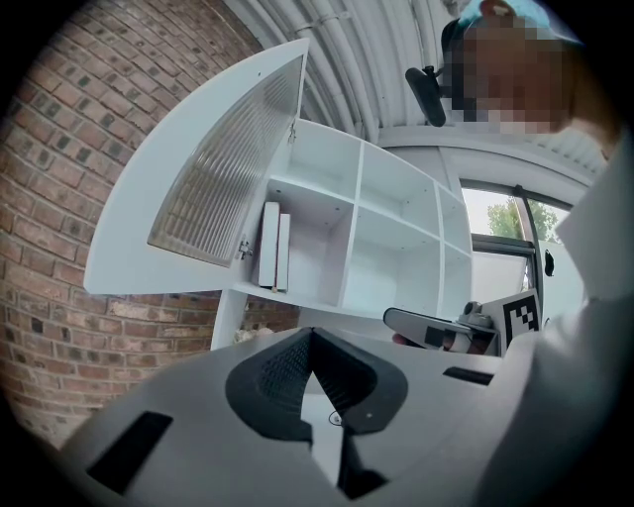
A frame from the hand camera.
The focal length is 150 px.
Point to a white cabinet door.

(214, 173)

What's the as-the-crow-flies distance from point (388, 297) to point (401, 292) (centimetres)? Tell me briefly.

6.6 cm or so.

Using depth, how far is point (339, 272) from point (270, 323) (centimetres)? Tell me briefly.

Roughly 62.4 cm in a straight line.

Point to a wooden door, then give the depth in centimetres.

I can't see the wooden door here.

